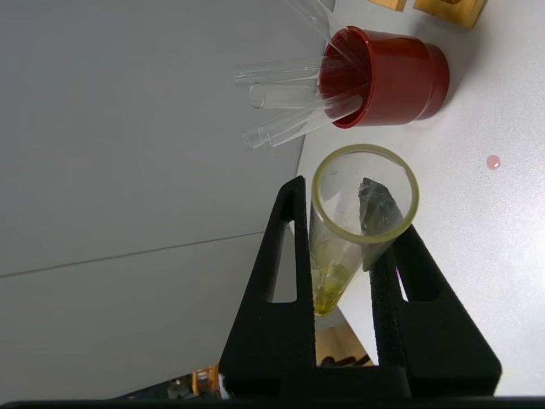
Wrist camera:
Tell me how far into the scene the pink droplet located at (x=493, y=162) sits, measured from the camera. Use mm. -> 280 mm.
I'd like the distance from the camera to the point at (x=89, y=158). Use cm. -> It's about 46.9 cm away.
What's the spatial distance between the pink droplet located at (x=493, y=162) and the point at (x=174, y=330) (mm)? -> Around 668 mm.
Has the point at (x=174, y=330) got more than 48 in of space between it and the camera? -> no
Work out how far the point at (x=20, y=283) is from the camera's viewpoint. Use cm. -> About 54.6 cm.
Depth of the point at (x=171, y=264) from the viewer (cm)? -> Depth: 63.6 cm.
